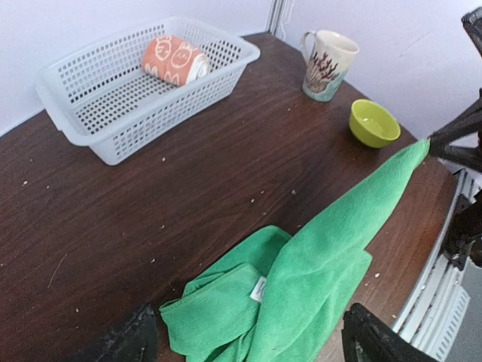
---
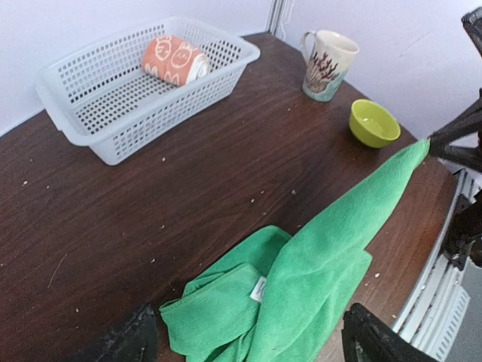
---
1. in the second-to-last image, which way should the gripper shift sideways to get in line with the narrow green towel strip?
right
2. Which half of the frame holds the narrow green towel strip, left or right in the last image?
right
